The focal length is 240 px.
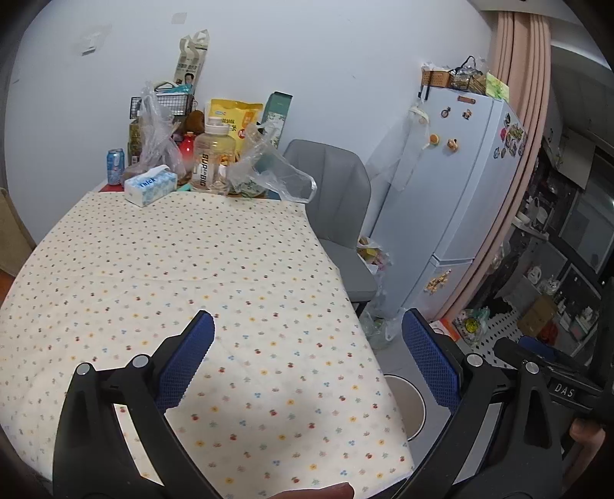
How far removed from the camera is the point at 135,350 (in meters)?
0.221

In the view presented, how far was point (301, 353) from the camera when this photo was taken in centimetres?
30.1

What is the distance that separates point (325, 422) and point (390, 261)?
1230 millimetres

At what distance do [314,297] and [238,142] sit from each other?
47.8cm

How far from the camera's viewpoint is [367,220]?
1.469m

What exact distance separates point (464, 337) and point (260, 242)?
1.702 metres

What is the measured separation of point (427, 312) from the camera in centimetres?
131.1

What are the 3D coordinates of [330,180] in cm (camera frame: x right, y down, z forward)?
(11.8, -31.8, 111.7)

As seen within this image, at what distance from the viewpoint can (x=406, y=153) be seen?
1172 mm

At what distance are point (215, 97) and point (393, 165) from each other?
101.4 centimetres

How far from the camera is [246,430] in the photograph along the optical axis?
192 mm

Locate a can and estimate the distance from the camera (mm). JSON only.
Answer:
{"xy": [115, 166], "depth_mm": 524}

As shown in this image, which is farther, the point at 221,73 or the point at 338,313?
the point at 221,73

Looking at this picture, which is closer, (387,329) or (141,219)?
(141,219)

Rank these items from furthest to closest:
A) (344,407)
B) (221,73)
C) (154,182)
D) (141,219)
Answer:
(221,73)
(154,182)
(141,219)
(344,407)

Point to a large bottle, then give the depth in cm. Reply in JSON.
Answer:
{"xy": [213, 159], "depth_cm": 56.3}

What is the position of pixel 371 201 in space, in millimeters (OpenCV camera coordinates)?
(398, -274, 1394)

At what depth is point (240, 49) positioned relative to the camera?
0.738 meters

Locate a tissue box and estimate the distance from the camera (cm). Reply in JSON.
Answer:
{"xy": [151, 185], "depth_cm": 49.3}

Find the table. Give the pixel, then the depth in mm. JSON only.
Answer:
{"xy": [173, 276], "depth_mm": 349}

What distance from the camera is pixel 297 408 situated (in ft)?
0.754
